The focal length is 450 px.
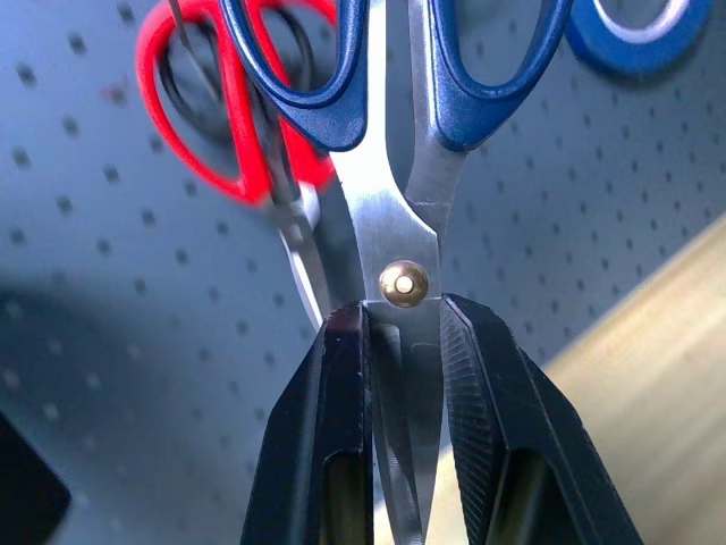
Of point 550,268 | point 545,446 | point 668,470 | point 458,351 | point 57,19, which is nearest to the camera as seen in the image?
point 545,446

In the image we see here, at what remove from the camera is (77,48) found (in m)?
0.192

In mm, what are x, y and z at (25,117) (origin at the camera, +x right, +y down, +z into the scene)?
(-145, -69, 192)

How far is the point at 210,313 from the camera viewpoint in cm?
23.0

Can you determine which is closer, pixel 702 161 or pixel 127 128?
pixel 127 128

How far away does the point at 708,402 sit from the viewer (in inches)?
9.78

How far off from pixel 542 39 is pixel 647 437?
0.252m

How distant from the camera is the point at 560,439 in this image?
0.062 m

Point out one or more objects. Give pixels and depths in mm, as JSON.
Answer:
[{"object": "pivot", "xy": [404, 284], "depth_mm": 94}]

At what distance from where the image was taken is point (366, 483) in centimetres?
6.3

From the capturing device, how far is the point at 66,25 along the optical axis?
0.189 metres

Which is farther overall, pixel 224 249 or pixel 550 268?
pixel 550 268

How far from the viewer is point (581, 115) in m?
0.273

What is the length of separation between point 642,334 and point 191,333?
290mm

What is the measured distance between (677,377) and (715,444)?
0.045 m

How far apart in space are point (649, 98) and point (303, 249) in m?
0.253

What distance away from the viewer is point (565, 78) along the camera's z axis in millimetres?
262

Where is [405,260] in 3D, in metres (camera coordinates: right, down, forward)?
(0.009, -0.003, 0.095)
